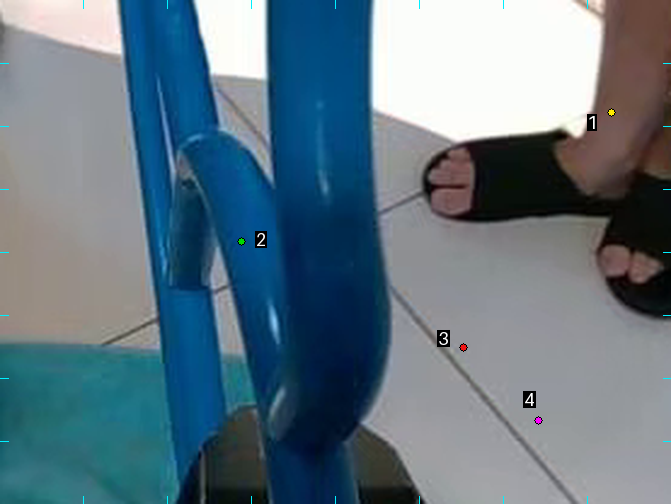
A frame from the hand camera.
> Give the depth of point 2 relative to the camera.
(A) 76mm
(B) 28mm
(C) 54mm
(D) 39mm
(A) 76mm
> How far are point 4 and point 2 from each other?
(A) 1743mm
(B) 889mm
(B) 889mm
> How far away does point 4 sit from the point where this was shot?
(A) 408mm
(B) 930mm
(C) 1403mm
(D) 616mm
(B) 930mm
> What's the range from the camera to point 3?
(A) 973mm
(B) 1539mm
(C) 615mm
(A) 973mm
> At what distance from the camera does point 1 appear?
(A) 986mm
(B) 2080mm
(A) 986mm
